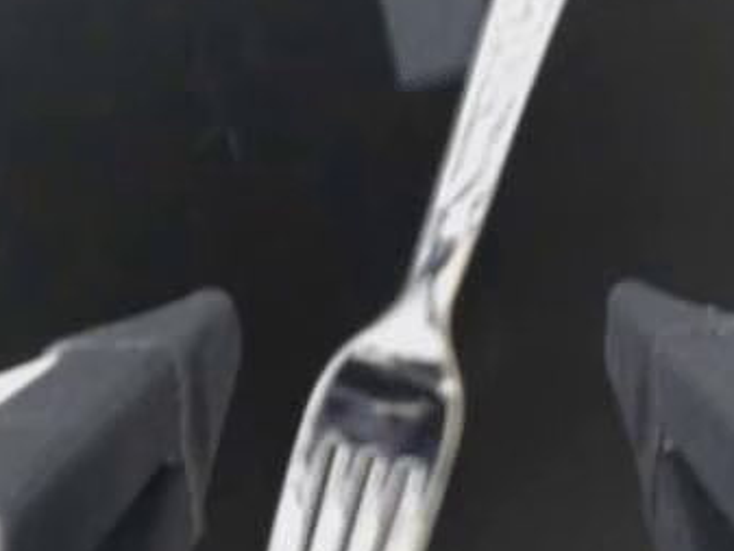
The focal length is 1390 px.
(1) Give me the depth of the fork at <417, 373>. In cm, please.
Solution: The depth is 24.9 cm.
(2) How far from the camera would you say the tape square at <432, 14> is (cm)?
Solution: Estimated at 24.6 cm.
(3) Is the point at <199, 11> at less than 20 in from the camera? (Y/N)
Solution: Y
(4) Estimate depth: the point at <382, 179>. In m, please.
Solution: Approximately 0.247 m.
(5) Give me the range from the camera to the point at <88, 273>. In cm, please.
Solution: 24.6 cm or so.
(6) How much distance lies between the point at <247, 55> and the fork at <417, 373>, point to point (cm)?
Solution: They're about 6.4 cm apart.
